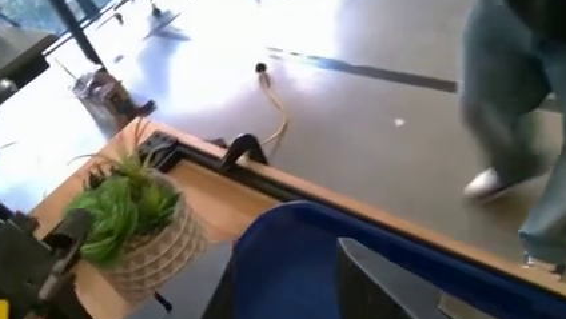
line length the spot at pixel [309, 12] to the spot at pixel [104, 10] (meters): 1.83
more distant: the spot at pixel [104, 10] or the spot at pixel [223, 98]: spot at pixel [104, 10]
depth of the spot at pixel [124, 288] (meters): 0.46
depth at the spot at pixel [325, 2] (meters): 2.84
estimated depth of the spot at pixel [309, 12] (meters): 2.80
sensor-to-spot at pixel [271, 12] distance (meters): 2.94
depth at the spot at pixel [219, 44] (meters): 2.81
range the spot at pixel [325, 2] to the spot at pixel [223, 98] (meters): 1.00
